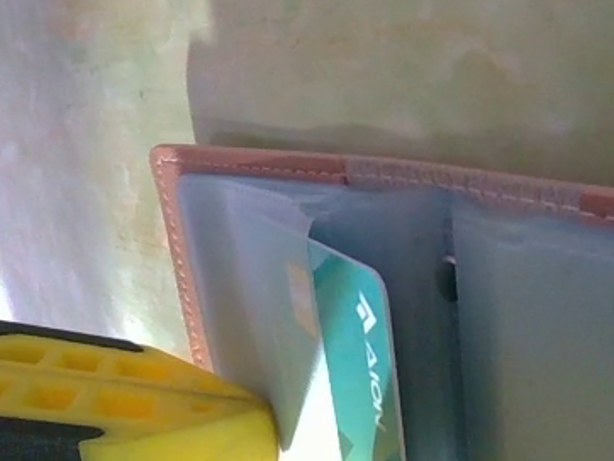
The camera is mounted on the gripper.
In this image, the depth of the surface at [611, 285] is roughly 68 mm.
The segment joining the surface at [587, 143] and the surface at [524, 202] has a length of 10 mm.
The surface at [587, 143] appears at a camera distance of 72 mm.
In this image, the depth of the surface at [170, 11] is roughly 139 mm.
